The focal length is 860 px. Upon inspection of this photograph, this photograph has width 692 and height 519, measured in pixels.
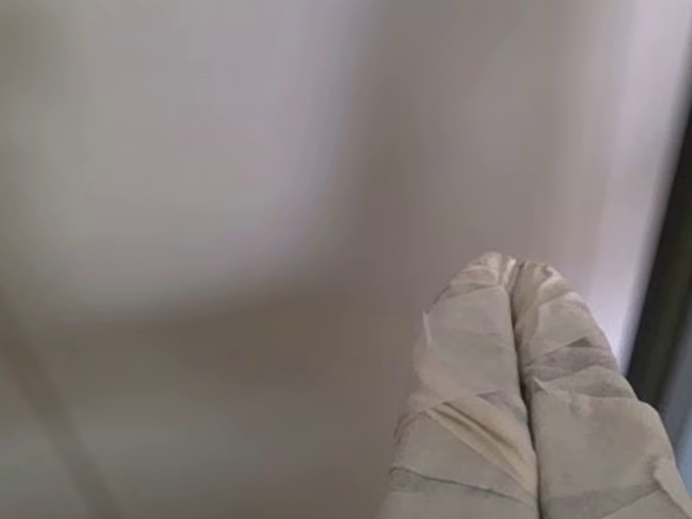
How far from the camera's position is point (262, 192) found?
2.044 feet

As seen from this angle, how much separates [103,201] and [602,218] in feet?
1.32

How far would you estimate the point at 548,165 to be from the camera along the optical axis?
67.8cm

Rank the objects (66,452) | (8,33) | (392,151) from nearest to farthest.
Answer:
(8,33) → (392,151) → (66,452)

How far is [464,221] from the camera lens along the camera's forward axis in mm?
694

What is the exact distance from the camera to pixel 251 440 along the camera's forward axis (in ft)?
2.64

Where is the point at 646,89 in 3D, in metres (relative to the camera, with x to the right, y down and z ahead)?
(0.226, -0.129, 0.653)

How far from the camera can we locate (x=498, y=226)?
27.89 inches

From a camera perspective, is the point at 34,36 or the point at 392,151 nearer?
the point at 34,36

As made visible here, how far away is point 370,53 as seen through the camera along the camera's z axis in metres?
0.57

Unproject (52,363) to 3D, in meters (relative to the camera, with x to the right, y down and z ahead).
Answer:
(-0.220, 0.079, 0.675)

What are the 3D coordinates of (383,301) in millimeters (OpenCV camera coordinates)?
(31, 35, 731)

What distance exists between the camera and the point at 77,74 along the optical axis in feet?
1.74

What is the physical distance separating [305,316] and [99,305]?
0.521 ft

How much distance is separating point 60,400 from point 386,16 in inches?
15.41

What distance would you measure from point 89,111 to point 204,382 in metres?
0.27

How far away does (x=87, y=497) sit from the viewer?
0.80 m

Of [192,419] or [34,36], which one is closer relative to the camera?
[34,36]

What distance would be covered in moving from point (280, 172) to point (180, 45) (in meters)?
0.12

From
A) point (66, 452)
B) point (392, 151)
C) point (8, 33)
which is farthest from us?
point (66, 452)

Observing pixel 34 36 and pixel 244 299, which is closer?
pixel 34 36

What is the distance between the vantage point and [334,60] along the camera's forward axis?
56.7 centimetres

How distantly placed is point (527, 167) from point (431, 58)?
5.28 inches
